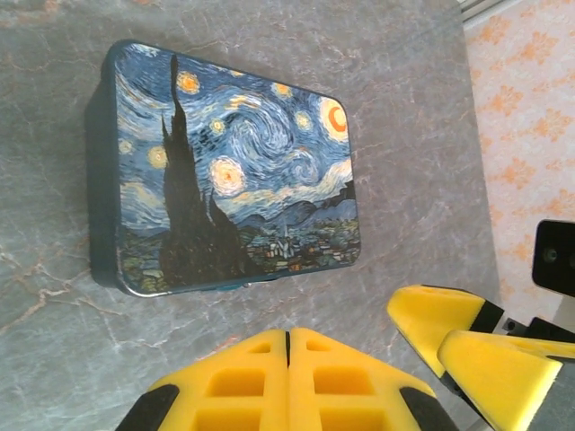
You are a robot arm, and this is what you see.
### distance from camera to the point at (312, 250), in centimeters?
Roughly 24 centimeters.

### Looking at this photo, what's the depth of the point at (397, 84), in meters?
Roughly 0.48 meters.

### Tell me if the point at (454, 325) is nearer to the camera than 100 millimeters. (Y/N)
N

